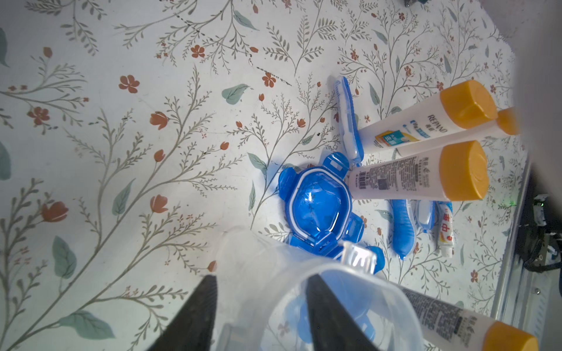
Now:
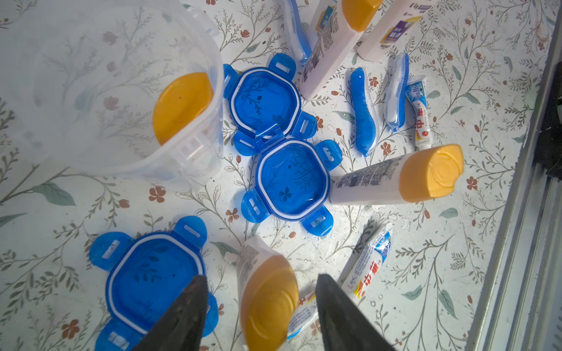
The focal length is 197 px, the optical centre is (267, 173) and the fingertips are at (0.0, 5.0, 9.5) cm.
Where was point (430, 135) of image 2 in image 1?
[452, 240]
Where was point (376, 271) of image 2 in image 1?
out of view
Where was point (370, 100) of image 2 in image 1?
[408, 204]
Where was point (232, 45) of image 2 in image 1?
[289, 135]
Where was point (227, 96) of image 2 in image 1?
[286, 197]
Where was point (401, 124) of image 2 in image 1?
[430, 225]
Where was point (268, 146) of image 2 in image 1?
[323, 254]
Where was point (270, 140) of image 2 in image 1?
[325, 247]
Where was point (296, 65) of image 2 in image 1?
[349, 164]
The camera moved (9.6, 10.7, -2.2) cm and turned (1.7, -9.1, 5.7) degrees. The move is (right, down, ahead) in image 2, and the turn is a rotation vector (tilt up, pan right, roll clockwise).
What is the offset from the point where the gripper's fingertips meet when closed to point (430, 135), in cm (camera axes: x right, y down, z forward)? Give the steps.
Same point in image 1: (452, 240)
Lens distortion: small
With the camera's turn undone = (452, 240) rotated by (-1.7, 9.1, -5.7) degrees = (532, 236)
Parallax in x = 532 − 430 = 102 px
Pixels from centre = 532 − 267 = 265 px
Depth = (focal length × move right − pixels from centre × move ahead) / parallax = (197 × 9.6 − 265 × (-2.2)) / 102 = (1891.2 − (-583)) / 102 = 2474.2 / 102 = 24.3 cm
Right of the camera ≈ 20.2 cm
Down from the camera ≈ -4.4 cm
From the fingertips = (right, down, depth) − fingertips = (20.2, -4.4, 24.3) − (0.0, 5.0, 9.5) = (20.2, -9.4, 14.8) cm
Between the fingers? no
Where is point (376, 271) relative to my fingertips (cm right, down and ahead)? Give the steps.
Same point in image 1: out of view, so can't triangulate
Estimated depth ≈ 20.9 cm
Right of the camera ≈ 11.6 cm
Down from the camera ≈ 9.7 cm
From the fingertips = (right, down, depth) − fingertips = (11.6, 9.7, 20.9) − (0.0, 5.0, 9.5) = (11.6, 4.7, 11.4) cm
Between the fingers? no
